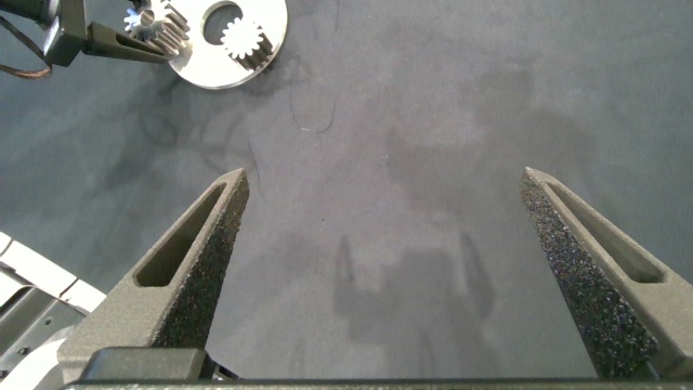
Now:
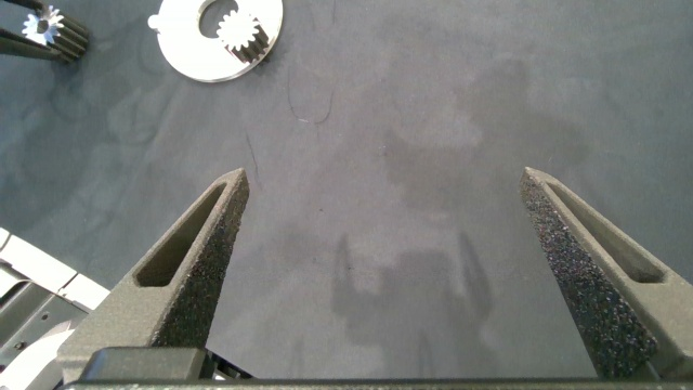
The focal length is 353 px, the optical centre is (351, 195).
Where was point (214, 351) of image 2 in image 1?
[215, 360]
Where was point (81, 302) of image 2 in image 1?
[84, 307]
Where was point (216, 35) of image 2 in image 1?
[220, 42]
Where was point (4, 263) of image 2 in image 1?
[8, 268]
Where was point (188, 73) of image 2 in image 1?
[192, 79]
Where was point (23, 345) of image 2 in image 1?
[26, 350]
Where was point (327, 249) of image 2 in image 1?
[329, 259]
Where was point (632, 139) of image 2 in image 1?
[638, 150]
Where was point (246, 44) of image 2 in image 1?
[250, 53]
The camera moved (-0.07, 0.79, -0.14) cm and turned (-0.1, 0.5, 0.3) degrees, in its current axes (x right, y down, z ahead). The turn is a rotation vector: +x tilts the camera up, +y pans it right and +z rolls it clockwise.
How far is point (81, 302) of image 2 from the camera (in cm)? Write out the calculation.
Same point in image 1: (84, 307)
Lens distortion: small
With the camera's turn undone = (84, 307) rotated by (0.1, -0.5, -0.3) degrees = (80, 308)
Shift in y = 308 - 302 = 6 px, too small to triangulate
Depth by eye: about 39.7 cm
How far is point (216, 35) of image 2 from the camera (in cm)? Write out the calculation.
Same point in image 1: (220, 42)
Lens distortion: small
With the camera's turn undone = (220, 42) rotated by (0.1, -0.5, -0.3) degrees = (216, 41)
Shift in y = 41 - 35 = 6 px, too small to triangulate
Depth by eye: about 35.5 cm
